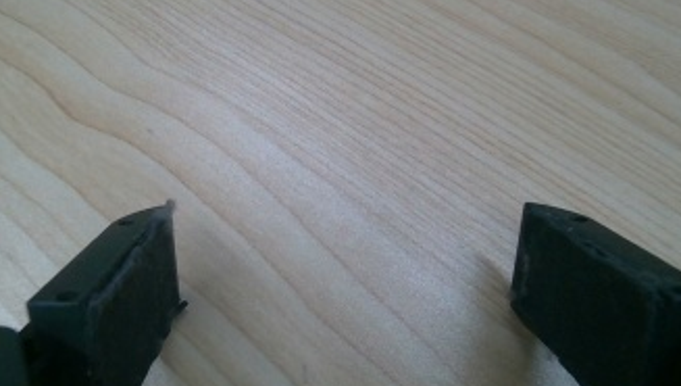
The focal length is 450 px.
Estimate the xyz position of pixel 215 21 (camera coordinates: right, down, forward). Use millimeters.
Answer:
(-48, -65, 170)

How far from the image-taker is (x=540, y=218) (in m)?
0.091

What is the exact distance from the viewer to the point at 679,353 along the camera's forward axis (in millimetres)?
67

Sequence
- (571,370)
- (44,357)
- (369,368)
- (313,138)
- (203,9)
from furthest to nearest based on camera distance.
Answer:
1. (203,9)
2. (313,138)
3. (369,368)
4. (571,370)
5. (44,357)

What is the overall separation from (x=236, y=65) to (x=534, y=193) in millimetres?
109

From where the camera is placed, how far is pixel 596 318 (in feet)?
0.250

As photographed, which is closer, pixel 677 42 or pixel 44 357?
pixel 44 357

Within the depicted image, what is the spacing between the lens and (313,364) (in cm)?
11.7

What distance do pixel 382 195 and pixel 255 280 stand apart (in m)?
0.046

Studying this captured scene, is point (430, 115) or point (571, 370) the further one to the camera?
point (430, 115)

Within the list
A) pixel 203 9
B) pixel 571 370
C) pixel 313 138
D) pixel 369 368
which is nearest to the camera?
pixel 571 370

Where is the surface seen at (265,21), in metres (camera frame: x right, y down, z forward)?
(-0.029, -0.065, 0.171)

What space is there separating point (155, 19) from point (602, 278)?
0.547 ft

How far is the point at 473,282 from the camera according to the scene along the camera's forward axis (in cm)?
13.0

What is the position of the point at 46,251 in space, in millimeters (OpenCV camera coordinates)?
(-85, 17, 124)

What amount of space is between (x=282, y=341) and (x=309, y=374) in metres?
0.011

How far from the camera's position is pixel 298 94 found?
0.156m

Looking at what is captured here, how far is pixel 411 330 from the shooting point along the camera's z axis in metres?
0.123

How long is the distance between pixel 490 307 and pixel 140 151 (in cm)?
11.6

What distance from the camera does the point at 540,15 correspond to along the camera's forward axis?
0.600ft

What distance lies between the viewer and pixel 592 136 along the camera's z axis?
6.17 inches

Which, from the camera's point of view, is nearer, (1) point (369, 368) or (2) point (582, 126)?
(1) point (369, 368)

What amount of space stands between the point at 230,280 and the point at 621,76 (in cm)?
15.4
